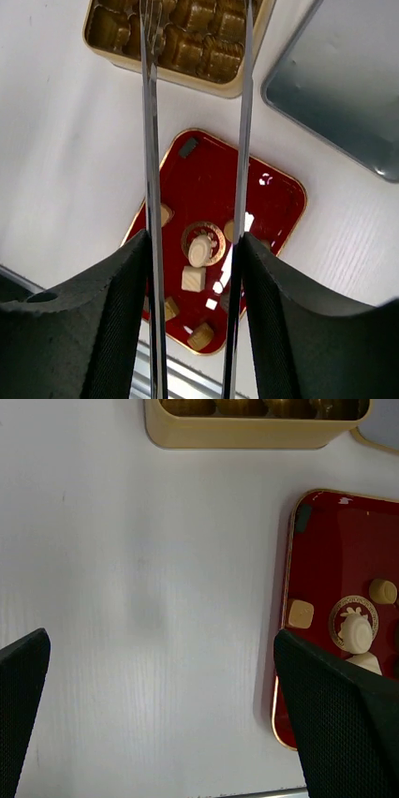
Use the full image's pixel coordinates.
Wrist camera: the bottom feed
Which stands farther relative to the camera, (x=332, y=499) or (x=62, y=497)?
(x=332, y=499)

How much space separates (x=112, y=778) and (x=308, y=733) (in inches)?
9.94

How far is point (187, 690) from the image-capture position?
13.03 inches

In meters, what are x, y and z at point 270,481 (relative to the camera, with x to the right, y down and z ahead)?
(0.065, -0.109, 0.347)

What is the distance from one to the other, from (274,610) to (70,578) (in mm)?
187

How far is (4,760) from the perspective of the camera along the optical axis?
0.343 ft

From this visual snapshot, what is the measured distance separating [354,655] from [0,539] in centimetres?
34.0

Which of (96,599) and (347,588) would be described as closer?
(96,599)

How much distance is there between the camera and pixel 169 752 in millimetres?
328

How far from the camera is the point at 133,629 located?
1.041 feet

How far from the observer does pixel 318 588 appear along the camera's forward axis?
360 mm

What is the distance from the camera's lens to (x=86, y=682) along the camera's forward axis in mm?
308

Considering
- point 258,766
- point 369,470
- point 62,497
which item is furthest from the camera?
point 369,470

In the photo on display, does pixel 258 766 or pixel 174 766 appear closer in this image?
pixel 174 766

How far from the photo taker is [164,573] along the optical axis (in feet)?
1.06

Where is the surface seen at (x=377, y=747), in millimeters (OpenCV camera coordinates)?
(38, 32, 82)

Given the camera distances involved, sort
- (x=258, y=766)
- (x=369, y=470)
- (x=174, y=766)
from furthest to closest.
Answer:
1. (x=369, y=470)
2. (x=258, y=766)
3. (x=174, y=766)

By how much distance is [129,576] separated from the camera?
0.32m

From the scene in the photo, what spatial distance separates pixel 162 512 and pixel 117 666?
14.0 cm

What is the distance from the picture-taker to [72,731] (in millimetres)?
306

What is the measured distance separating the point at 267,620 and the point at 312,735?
0.772 feet

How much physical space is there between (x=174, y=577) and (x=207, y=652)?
7.4 cm

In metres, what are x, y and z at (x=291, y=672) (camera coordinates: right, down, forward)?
(0.033, 0.026, 0.134)
